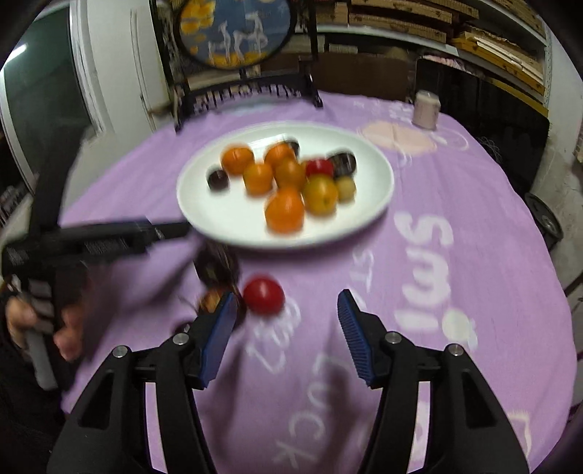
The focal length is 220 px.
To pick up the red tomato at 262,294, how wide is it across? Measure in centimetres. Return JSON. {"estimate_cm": 3.0}
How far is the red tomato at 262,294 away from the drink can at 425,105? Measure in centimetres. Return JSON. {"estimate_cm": 52.3}
